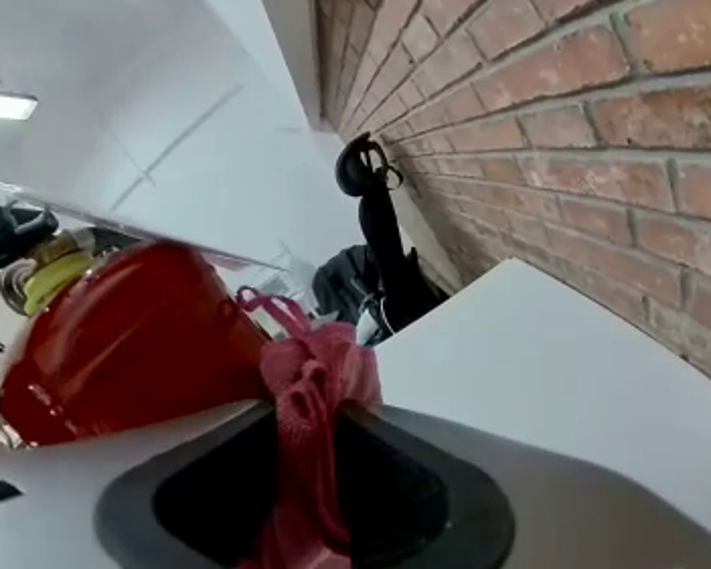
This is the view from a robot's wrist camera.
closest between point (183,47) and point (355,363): Point (355,363).
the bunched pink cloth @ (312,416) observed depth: 10 cm.
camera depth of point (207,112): 207 cm.
